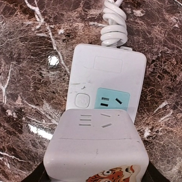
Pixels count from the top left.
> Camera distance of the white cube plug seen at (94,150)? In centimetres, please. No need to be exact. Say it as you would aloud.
Six centimetres.
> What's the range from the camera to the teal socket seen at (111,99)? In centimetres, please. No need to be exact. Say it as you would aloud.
Thirteen centimetres.
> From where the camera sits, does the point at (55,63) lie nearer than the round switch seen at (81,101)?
No.
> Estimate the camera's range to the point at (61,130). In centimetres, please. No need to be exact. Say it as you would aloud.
Eight centimetres.
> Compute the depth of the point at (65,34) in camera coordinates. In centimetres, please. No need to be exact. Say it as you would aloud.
Seventeen centimetres.
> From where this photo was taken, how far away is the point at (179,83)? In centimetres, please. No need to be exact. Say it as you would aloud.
Fifteen centimetres.
